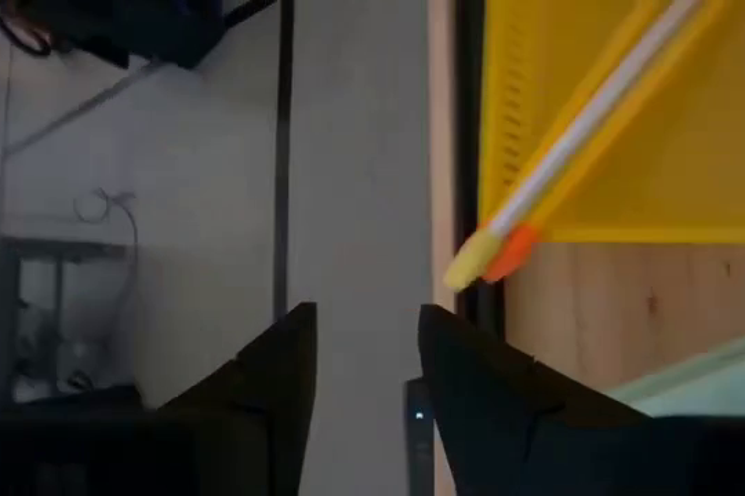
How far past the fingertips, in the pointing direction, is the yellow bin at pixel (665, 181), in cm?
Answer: 7.6 cm
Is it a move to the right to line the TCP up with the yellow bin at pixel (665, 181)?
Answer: Yes
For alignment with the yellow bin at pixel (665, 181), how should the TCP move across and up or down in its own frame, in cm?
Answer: 11.9 cm to the right / 2.2 cm up
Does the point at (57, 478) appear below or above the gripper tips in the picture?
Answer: Below
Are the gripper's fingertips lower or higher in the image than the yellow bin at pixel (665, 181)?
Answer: Lower
